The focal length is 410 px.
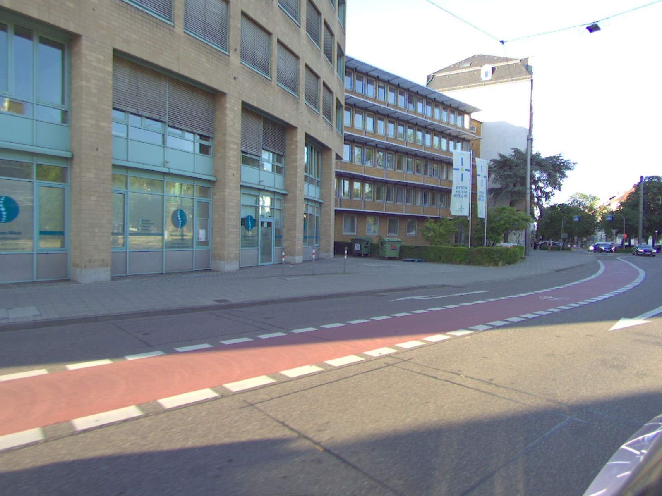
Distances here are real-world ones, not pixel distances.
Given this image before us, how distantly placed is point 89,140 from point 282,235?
36.0 ft

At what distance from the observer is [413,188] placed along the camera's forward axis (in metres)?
42.7

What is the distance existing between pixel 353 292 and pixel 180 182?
808cm

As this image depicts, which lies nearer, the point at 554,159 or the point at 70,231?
the point at 70,231

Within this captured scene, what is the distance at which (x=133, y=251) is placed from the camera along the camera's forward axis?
1332cm

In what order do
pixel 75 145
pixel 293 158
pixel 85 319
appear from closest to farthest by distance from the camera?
pixel 85 319 < pixel 75 145 < pixel 293 158

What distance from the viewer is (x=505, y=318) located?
28.4 ft

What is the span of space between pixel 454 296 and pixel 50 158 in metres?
12.3

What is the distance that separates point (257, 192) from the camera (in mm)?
18834

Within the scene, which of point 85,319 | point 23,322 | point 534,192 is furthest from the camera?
point 534,192

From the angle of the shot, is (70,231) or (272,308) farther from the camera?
(70,231)

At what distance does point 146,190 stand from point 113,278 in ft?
11.4

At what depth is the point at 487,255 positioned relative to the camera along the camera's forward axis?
25107 millimetres

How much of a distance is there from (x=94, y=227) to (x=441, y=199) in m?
42.8

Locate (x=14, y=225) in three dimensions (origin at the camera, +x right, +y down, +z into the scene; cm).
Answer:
(-855, -58, 1055)

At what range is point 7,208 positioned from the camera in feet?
34.1

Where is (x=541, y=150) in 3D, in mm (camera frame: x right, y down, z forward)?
(21789, -9750, 44068)

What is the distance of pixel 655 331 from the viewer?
301 inches

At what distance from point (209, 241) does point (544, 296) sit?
1183 centimetres

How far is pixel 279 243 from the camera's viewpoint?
21.2m

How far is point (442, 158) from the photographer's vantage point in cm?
4566

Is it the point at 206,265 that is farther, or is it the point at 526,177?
the point at 526,177

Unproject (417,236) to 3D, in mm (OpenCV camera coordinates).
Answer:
(8987, -1159, 43537)
